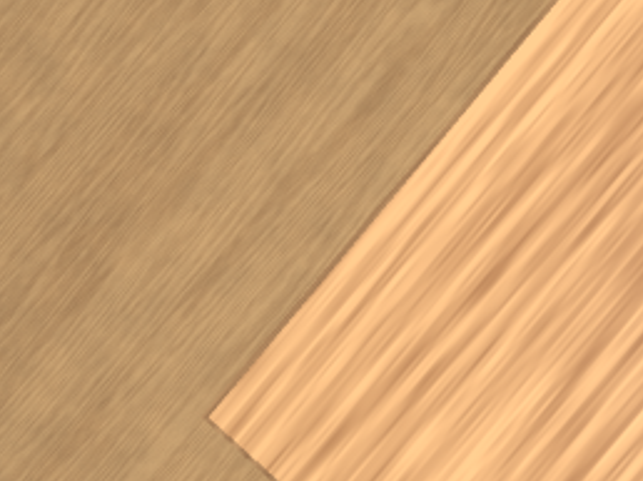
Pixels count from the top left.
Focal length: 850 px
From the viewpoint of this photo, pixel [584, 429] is 24.2 cm away.
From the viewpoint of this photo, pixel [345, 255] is 25.1 cm away.
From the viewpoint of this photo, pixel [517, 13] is 100.2 cm away.
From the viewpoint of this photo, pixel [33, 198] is 104.1 cm away.
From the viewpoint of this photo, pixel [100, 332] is 102.4 cm away.
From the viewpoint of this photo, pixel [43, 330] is 103.0 cm away.
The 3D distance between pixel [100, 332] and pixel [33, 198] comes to 19.0 cm.
